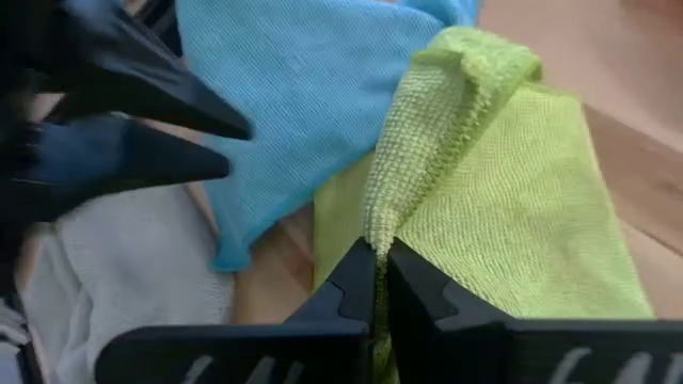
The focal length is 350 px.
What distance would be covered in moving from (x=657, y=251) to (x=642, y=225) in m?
0.013

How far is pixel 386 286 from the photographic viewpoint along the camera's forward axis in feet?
0.297

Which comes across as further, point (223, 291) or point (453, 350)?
point (223, 291)

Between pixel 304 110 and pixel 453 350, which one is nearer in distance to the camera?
pixel 453 350

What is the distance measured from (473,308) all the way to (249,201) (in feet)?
0.523

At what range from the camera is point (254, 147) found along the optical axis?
0.198 metres

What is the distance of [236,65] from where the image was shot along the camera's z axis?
202mm

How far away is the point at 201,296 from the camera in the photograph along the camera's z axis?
0.226 metres

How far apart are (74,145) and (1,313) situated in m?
0.274

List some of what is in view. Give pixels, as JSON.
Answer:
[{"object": "lime green towel", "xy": [502, 203]}]

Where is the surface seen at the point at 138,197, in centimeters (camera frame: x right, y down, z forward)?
(-15.7, 0.3, 26.4)

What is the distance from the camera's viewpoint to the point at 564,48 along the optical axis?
20.6 centimetres

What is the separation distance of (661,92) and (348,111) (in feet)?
0.543

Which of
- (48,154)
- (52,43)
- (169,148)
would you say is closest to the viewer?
(52,43)

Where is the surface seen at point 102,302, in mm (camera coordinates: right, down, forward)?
(-163, 74, 233)

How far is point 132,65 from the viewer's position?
0.402 feet

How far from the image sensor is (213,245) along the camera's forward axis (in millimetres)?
238

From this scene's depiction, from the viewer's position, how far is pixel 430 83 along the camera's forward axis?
0.107m
